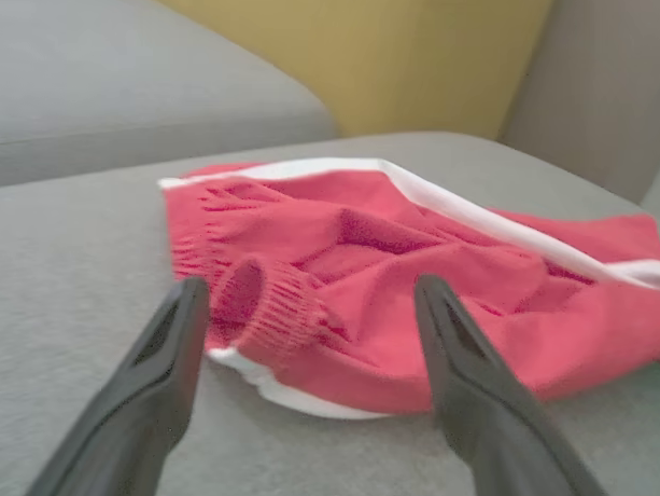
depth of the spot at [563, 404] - 249 millimeters
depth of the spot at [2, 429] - 171 millimeters
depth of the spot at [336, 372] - 199 millimeters
